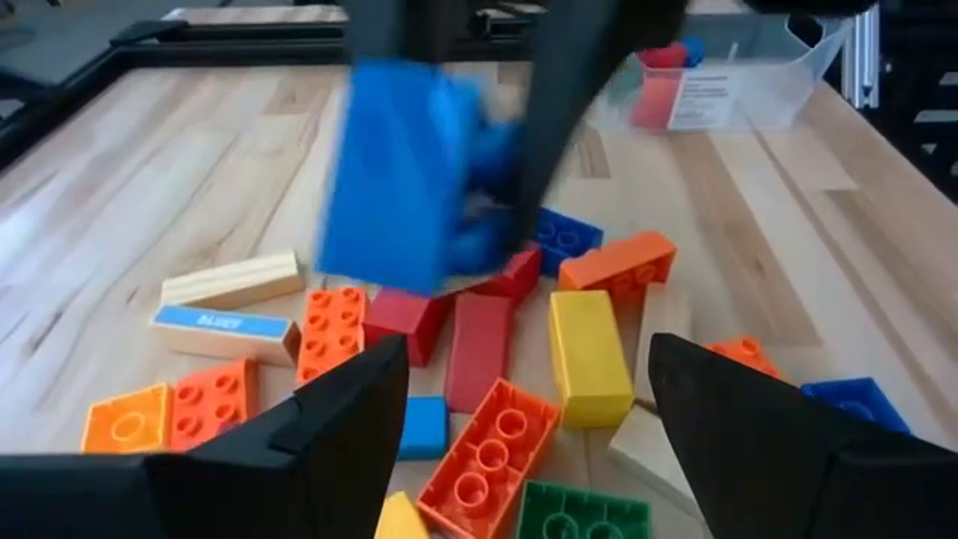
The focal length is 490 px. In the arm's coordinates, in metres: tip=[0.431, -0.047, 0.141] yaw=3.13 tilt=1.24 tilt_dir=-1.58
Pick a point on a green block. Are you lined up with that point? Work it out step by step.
Green block: at (566, 514)
Spot straight below the gripper: (528, 358)
Offset right in the image ≈ 0.018 m
Offset up in the image ≈ 0.011 m, after correcting for the viewing angle (in raw pixels, the point is below the landing spot)
Image right, in the arm's axes = (cos(yaw), sin(yaw)) = (cos(3.13), sin(3.13)) = (-1.000, 0.012)
Image up, in the arm's axes = (-sin(yaw), cos(yaw)) = (-0.012, -1.000)
Move = offset right × image right + offset up × image up = 0.018 × (-1.000, 0.012) + 0.011 × (-0.012, -1.000) = (-0.018, -0.011) m
New position = tip + move = (0.431, -0.047) + (-0.018, -0.011) = (0.413, -0.058) m
Length of the move = √((-0.018)² + (-0.011)²) = 0.021 m
Lined up (within 0.02 m)? 0.021 ≥ 0.02, so no
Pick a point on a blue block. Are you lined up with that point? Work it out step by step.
Blue block: at (566, 237)
Spot straight below the gripper: (528, 358)
Offset right in the image ≈ 0.037 m
Offset up in the image ≈ 0.165 m
Image right, in the arm's axes = (cos(yaw), sin(yaw)) = (cos(3.13), sin(3.13)) = (-1.000, 0.012)
Image up, in the arm's axes = (-sin(yaw), cos(yaw)) = (-0.012, -1.000)
Move = offset right × image right + offset up × image up = 0.037 × (-1.000, 0.012) + 0.165 × (-0.012, -1.000) = (-0.039, -0.165) m
New position = tip + move = (0.431, -0.047) + (-0.039, -0.165) = (0.392, -0.212) m
Length of the move = √((-0.039)² + (-0.165)²) = 0.170 m
Lined up (within 0.02 m)? 0.170 ≥ 0.02, so no
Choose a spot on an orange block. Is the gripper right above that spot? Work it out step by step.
Orange block: at (127, 419)
Spot straight below the gripper: (528, 358)
Offset right in the image ≈ -0.171 m
Offset up in the image ≈ 0.051 m, after correcting for the viewing angle (in raw pixels, the point is below the landing spot)
Image right, in the arm's axes = (cos(yaw), sin(yaw)) = (cos(3.13), sin(3.13)) = (-1.000, 0.012)
Image up, in the arm's axes = (-sin(yaw), cos(yaw)) = (-0.012, -1.000)
Move = offset right × image right + offset up × image up = -0.171 × (-1.000, 0.012) + 0.051 × (-0.012, -1.000) = (0.170, -0.053) m
New position = tip + move = (0.431, -0.047) + (0.170, -0.053) = (0.601, -0.100) m
Length of the move = √(0.170² + (-0.053)²) = 0.178 m
Lined up (within 0.02 m)? 0.178 ≥ 0.02, so no
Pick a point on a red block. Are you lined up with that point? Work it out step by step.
Red block: at (484, 312)
Spot straight below the gripper: (528, 358)
Offset right in the image ≈ -0.012 m
Offset up in the image ≈ 0.109 m
Image right, in the arm's axes = (cos(yaw), sin(yaw)) = (cos(3.13), sin(3.13)) = (-1.000, 0.012)
Image up, in the arm's axes = (-sin(yaw), cos(yaw)) = (-0.012, -1.000)
Move = offset right × image right + offset up × image up = -0.012 × (-1.000, 0.012) + 0.109 × (-0.012, -1.000) = (0.011, -0.109) m
New position = tip + move = (0.431, -0.047) + (0.011, -0.109) = (0.442, -0.156) m
Length of the move = √(0.011² + (-0.109)²) = 0.110 m
Lined up (within 0.02 m)? 0.110 ≥ 0.02, so no
